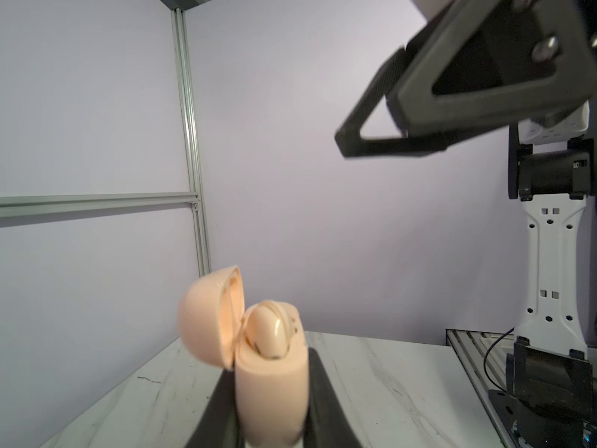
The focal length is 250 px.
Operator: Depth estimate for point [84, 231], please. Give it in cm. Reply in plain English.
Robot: Close to 48.9 centimetres.
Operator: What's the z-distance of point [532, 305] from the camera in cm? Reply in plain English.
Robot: Its depth is about 37.4 centimetres.
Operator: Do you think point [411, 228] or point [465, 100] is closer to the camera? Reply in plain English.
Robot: Point [465, 100] is the nearer one.
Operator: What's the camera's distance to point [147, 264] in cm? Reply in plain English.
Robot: That's 64.4 centimetres.
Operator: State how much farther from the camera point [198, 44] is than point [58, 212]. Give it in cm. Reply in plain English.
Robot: Approximately 34.2 centimetres.
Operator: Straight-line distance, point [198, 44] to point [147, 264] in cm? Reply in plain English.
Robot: The distance is about 65.9 centimetres.
